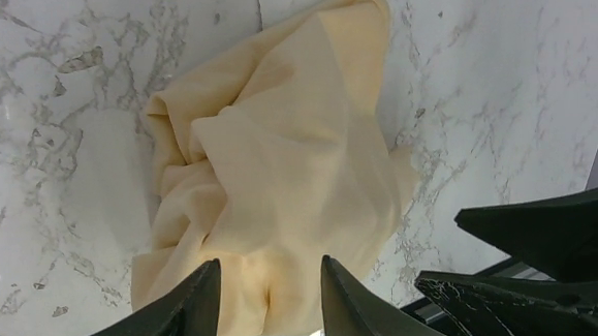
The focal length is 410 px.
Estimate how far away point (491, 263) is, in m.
0.538
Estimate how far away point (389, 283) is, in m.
0.448
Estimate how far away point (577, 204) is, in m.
0.243
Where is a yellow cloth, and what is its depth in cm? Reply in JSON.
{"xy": [278, 176], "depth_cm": 16.7}
